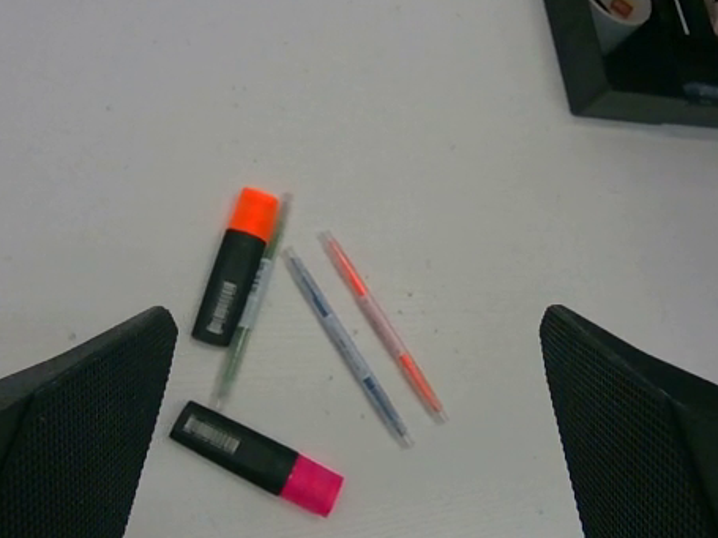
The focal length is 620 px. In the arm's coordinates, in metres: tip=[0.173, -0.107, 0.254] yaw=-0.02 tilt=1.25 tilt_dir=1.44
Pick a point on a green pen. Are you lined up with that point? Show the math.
Green pen: at (245, 338)
Going straight down, the gripper lands at: (236, 443)
Gap right in the image ≈ 0.002 m
Gap up in the image ≈ 0.064 m
Image right, in the arm's axes = (cos(yaw), sin(yaw)) = (cos(-0.02), sin(-0.02)) = (1.000, -0.020)
Image up, in the arm's axes = (-sin(yaw), cos(yaw)) = (0.020, 1.000)
Move = gap right · image right + gap up · image up = 0.002 · (1.000, -0.020) + 0.064 · (0.020, 1.000) = (0.003, 0.064) m
New position = tip + move = (0.173, -0.107) + (0.003, 0.064) = (0.176, -0.043) m
Distance to move = √(0.003² + 0.064²) = 0.064 m
Lined up (within 0.02 m)? 0.064 ≥ 0.02, so no
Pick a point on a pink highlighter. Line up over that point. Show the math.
Pink highlighter: at (256, 458)
Going straight down, the gripper lands at: (236, 443)
Gap right in the image ≈ 0.012 m
Gap up in the image ≈ -0.008 m
Image right, in the arm's axes = (cos(yaw), sin(yaw)) = (cos(-0.02), sin(-0.02)) = (1.000, -0.020)
Image up, in the arm's axes = (-sin(yaw), cos(yaw)) = (0.020, 1.000)
Move = gap right · image right + gap up · image up = 0.012 · (1.000, -0.020) + (-0.008) · (0.020, 1.000) = (0.012, -0.008) m
New position = tip + move = (0.173, -0.107) + (0.012, -0.008) = (0.185, -0.115) m
Distance to move = √(0.012² + (-0.008)²) = 0.014 m
Already lined up (within 0.02 m)? 0.014 < 0.02, so yes
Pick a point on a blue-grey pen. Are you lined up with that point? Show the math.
Blue-grey pen: at (351, 349)
Going straight down, the gripper lands at: (236, 443)
Gap right in the image ≈ 0.069 m
Gap up in the image ≈ 0.061 m
Image right, in the arm's axes = (cos(yaw), sin(yaw)) = (cos(-0.02), sin(-0.02)) = (1.000, -0.020)
Image up, in the arm's axes = (-sin(yaw), cos(yaw)) = (0.020, 1.000)
Move = gap right · image right + gap up · image up = 0.069 · (1.000, -0.020) + 0.061 · (0.020, 1.000) = (0.070, 0.060) m
New position = tip + move = (0.173, -0.107) + (0.070, 0.060) = (0.243, -0.047) m
Distance to move = √(0.070² + 0.060²) = 0.092 m
Lined up (within 0.02 m)? 0.092 ≥ 0.02, so no
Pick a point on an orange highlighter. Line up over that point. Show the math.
Orange highlighter: at (235, 264)
Going straight down, the gripper lands at: (236, 443)
Gap right in the image ≈ -0.010 m
Gap up in the image ≈ 0.107 m
Image right, in the arm's axes = (cos(yaw), sin(yaw)) = (cos(-0.02), sin(-0.02)) = (1.000, -0.020)
Image up, in the arm's axes = (-sin(yaw), cos(yaw)) = (0.020, 1.000)
Move = gap right · image right + gap up · image up = -0.010 · (1.000, -0.020) + 0.107 · (0.020, 1.000) = (-0.008, 0.107) m
New position = tip + move = (0.173, -0.107) + (-0.008, 0.107) = (0.165, 0.000) m
Distance to move = √((-0.008)² + 0.107²) = 0.107 m
Already lined up (within 0.02 m)? 0.107 ≥ 0.02, so no
